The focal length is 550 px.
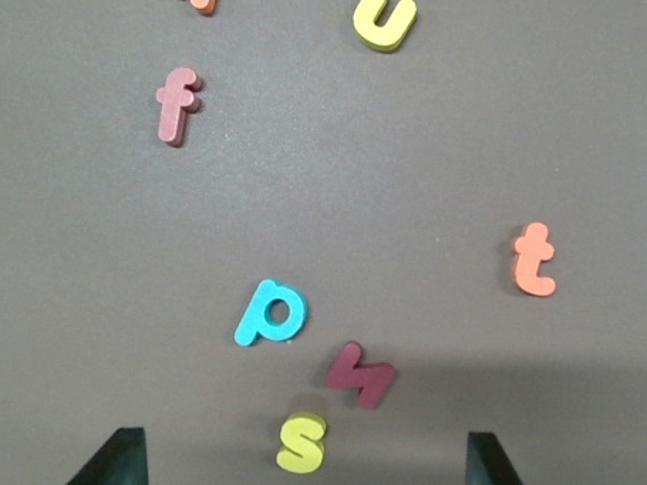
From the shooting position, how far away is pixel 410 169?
24.4 centimetres

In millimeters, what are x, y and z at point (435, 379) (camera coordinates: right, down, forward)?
(50, 61, 242)

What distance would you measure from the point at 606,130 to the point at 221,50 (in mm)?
176

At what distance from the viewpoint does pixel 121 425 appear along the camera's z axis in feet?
0.840

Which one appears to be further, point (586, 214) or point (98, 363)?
point (98, 363)

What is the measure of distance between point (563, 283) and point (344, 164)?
110 millimetres

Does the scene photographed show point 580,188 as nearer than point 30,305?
Yes

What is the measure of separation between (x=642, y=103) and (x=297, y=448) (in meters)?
0.214

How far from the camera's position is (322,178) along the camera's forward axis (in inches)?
9.76

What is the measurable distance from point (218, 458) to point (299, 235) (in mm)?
108

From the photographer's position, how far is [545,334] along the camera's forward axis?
238 mm

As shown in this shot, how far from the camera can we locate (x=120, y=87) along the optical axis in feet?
0.843

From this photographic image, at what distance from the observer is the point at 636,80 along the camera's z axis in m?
0.235

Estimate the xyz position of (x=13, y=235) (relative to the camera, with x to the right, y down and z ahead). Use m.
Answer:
(-0.144, -0.003, 0.261)

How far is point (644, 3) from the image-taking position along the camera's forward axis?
234 millimetres

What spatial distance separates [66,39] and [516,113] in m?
0.209

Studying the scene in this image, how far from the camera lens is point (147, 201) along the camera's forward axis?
0.255 metres

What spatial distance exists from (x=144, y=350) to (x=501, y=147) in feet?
0.609

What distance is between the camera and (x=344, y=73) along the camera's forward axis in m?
0.247

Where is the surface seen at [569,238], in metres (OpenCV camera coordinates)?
(0.108, -0.002, 0.237)

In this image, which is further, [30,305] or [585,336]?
[30,305]
